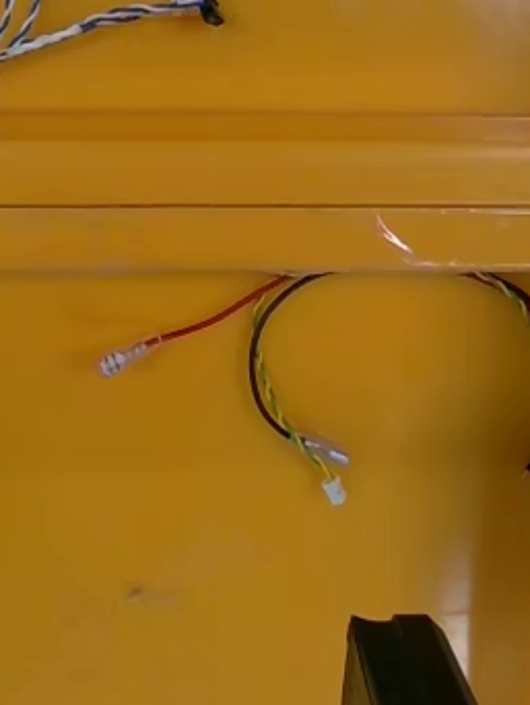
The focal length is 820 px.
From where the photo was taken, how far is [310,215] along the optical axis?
19.5 cm

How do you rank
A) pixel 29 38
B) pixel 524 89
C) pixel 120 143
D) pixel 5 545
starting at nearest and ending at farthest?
pixel 120 143
pixel 29 38
pixel 524 89
pixel 5 545

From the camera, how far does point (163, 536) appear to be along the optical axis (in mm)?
287

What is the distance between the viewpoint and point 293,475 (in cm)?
28.7

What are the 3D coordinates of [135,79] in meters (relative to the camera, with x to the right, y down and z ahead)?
(-0.039, -0.083, 0.237)

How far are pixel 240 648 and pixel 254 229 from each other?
0.17 metres

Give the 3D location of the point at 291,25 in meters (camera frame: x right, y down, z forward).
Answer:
(0.009, -0.099, 0.239)

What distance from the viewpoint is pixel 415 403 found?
28.5cm

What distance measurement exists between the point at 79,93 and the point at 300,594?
188 mm

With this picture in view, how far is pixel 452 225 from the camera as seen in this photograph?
201mm

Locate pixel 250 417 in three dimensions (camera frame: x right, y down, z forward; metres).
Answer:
(-0.005, 0.021, 0.278)

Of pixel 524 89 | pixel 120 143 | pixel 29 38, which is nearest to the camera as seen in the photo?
pixel 120 143

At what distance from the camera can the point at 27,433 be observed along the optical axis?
26.8 cm

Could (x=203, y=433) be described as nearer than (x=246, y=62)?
No

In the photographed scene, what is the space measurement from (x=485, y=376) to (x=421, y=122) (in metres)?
0.09

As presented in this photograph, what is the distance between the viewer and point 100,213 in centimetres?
18.6

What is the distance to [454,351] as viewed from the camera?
0.924 feet

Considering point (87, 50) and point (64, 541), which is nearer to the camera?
point (87, 50)

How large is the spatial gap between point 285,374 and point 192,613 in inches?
3.66

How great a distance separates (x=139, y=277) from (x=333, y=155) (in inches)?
3.53

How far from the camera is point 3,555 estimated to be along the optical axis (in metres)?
0.28

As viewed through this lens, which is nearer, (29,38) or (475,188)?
(475,188)

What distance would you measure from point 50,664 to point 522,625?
170mm
